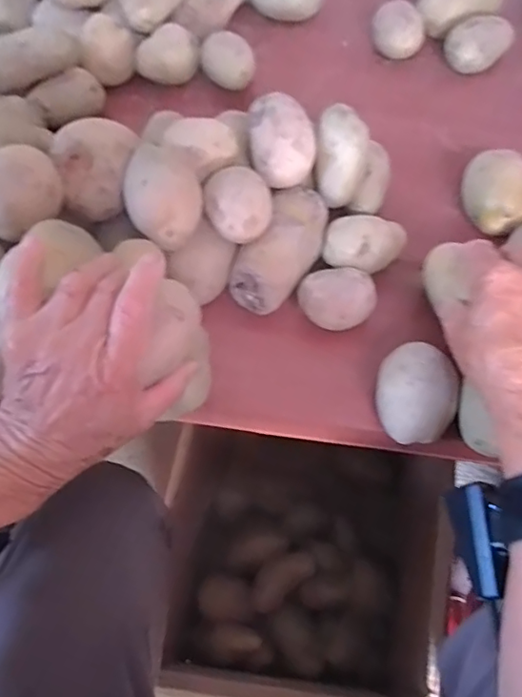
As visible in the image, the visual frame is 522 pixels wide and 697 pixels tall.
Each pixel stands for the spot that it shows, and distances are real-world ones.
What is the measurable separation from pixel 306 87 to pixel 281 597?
55.7cm

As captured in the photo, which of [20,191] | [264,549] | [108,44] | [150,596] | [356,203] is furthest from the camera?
[264,549]

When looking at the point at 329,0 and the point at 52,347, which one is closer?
the point at 52,347

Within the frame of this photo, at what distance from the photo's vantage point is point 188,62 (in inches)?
22.47

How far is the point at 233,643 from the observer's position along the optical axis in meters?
0.595

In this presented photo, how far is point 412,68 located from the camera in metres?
0.604

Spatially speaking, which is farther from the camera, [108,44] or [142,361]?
[108,44]

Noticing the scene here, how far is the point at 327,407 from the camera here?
0.436 meters

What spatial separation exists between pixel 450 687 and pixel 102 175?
1.415 ft

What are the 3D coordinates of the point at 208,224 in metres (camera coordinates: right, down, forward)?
(-0.039, -0.092, 0.429)

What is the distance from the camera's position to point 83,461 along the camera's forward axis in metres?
0.334

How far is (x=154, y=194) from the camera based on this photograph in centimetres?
40.6

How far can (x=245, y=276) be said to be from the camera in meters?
0.439

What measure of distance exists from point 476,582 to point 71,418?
0.256 meters

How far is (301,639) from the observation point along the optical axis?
616mm

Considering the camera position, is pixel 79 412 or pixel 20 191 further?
pixel 20 191

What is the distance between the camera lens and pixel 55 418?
1.045 ft

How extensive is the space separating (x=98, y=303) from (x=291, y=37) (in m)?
0.450

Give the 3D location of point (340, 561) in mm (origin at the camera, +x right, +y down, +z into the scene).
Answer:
(100, 267, 653)

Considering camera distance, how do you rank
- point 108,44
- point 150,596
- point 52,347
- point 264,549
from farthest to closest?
point 264,549 → point 108,44 → point 150,596 → point 52,347

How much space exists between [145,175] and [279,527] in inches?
18.50

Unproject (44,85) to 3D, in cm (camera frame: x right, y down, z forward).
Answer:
(-19.8, -23.9, 54.9)

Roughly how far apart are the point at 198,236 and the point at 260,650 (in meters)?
0.466
